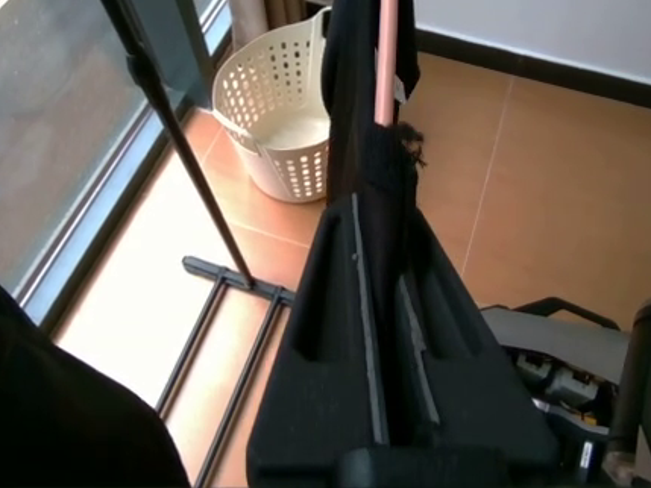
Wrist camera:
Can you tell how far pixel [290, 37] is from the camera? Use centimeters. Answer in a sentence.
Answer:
Along the camera's viewing axis, pixel [290, 37] is 123.0 cm out.
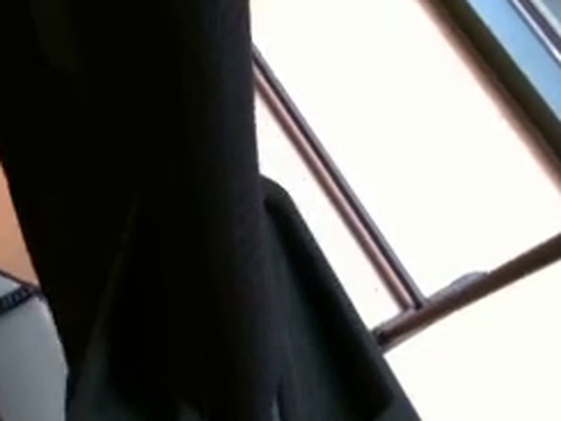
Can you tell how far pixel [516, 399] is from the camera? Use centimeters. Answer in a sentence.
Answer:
Along the camera's viewing axis, pixel [516, 399] is 125.6 cm out.
